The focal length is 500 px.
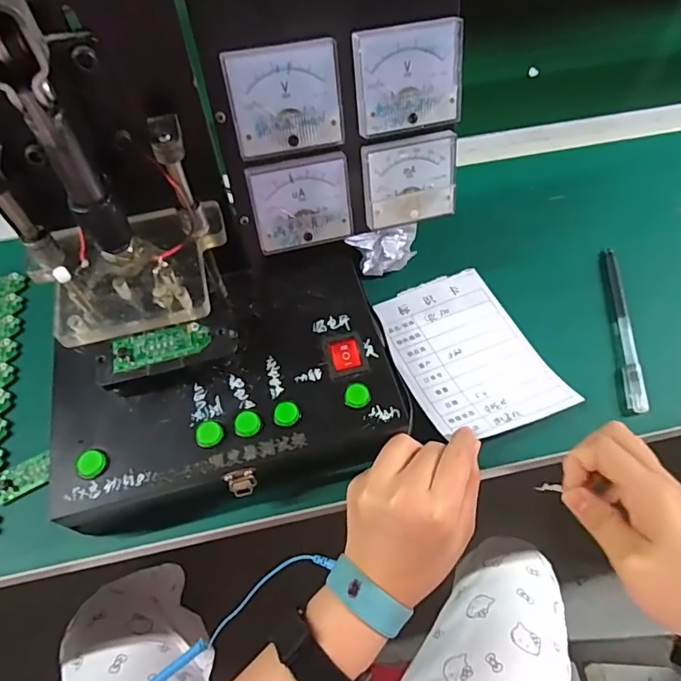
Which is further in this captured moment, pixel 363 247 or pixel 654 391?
pixel 363 247

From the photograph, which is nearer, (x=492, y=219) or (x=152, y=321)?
(x=152, y=321)

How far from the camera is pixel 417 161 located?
0.343m

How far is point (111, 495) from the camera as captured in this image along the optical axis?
0.958 feet

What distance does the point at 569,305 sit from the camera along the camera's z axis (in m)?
0.420

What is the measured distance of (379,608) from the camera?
11.75 inches

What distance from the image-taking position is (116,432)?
1.016 feet

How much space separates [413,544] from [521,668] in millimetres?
290

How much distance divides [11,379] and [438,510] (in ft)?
1.091

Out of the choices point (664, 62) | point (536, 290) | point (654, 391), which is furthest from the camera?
point (664, 62)

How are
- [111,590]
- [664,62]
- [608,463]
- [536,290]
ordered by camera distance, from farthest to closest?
1. [664,62]
2. [111,590]
3. [536,290]
4. [608,463]

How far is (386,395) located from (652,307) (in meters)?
0.248

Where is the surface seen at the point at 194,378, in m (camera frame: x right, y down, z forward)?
(-0.095, 0.025, 0.327)

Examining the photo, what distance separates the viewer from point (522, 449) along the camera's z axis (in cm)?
35.6

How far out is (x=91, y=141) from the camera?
0.260m

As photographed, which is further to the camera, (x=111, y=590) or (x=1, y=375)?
(x=111, y=590)

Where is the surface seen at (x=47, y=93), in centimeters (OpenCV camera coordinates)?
(-12.1, -10.2, 20.6)

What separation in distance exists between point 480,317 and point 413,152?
0.482 ft

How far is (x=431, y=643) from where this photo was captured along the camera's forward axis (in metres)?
0.516

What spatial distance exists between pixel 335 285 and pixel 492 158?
0.851ft

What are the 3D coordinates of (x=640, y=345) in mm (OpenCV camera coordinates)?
(235, 4, 392)

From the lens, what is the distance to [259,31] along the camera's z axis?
0.926 feet

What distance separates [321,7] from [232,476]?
0.276 metres
